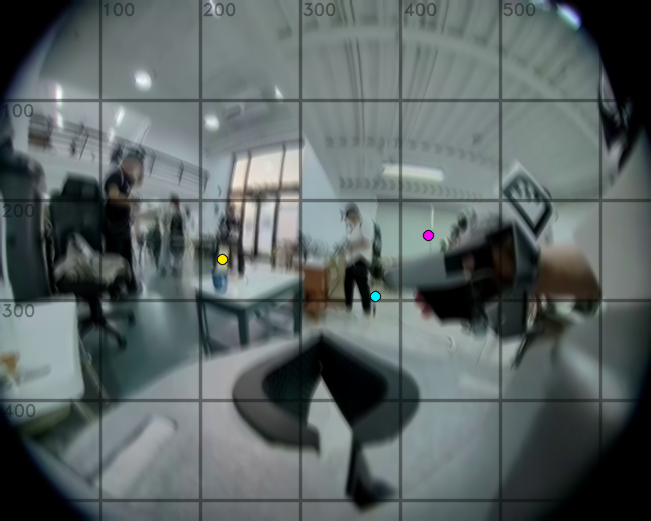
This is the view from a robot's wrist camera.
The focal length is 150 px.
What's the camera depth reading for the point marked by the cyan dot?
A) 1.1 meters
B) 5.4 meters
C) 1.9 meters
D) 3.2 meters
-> D
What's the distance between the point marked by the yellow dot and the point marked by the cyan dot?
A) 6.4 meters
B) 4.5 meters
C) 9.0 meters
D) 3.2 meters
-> D
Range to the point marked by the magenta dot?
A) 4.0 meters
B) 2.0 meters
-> A
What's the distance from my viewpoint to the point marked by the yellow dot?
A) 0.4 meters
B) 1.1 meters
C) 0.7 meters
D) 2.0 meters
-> C
